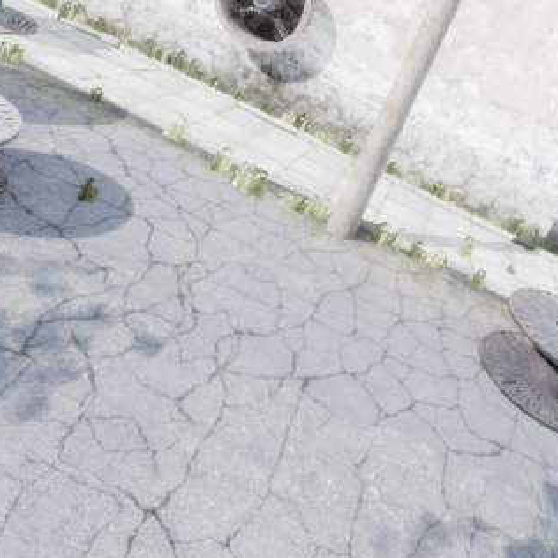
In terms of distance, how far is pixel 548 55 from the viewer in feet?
35.7

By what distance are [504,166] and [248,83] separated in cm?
639

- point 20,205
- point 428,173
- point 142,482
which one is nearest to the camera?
point 142,482

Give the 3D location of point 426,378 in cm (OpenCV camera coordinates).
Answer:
(186, 122, 697)

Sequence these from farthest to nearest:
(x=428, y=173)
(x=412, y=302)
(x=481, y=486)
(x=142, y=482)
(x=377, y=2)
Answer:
(x=428, y=173) → (x=377, y=2) → (x=412, y=302) → (x=481, y=486) → (x=142, y=482)

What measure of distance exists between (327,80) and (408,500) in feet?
32.6

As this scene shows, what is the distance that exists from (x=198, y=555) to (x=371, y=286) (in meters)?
4.73

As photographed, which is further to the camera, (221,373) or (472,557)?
(221,373)

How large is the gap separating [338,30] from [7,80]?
6516mm

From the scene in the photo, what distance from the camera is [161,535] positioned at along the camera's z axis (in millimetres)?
4499

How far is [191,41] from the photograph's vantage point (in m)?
13.5

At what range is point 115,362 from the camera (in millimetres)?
5685

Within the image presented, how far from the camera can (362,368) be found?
675 centimetres

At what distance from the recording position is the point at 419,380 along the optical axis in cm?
690

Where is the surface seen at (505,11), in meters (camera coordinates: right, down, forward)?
(4.80, -5.69, 10.80)

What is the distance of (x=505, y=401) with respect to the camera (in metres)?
7.11

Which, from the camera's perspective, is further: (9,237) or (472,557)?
(9,237)

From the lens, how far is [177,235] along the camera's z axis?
778 cm

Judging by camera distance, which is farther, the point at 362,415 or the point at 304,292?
the point at 304,292

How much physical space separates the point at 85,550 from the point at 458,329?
5.61 metres

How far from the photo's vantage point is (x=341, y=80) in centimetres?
1264

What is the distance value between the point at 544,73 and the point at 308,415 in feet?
31.1

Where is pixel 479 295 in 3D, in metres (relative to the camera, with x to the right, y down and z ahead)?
(3.47, 0.29, 9.36)
